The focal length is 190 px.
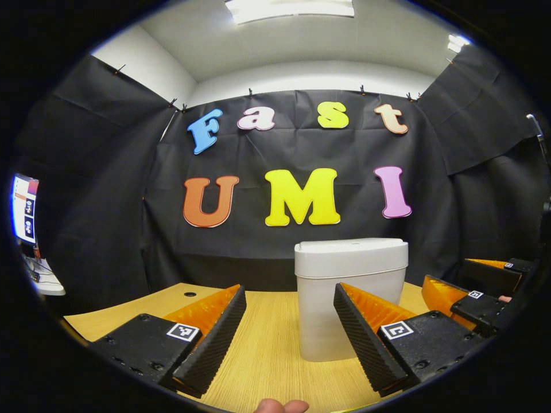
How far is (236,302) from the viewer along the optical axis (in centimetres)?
11.7

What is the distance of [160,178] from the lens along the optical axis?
2.730 ft

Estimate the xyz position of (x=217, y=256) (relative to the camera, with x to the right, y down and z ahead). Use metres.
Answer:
(-0.265, 0.256, 0.776)

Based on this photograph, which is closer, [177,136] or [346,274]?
[346,274]

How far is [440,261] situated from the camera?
572 millimetres

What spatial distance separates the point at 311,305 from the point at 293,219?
56.6 cm

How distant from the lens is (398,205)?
0.687 metres

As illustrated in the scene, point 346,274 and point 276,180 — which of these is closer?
point 346,274

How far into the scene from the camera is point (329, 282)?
0.736 ft

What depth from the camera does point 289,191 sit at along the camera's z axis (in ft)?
2.657

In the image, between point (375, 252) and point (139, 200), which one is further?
point (139, 200)

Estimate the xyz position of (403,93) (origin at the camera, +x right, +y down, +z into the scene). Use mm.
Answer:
(851, -903, 792)

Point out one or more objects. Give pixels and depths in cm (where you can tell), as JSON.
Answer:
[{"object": "table", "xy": [266, 349]}, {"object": "garbage bin", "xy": [322, 304], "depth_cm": 22.4}]

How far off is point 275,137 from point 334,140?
29.9cm

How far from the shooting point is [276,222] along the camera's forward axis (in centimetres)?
79.4

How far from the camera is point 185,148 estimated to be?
92.7 cm

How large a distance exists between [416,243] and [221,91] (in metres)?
1.667

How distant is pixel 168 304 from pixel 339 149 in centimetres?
102.5
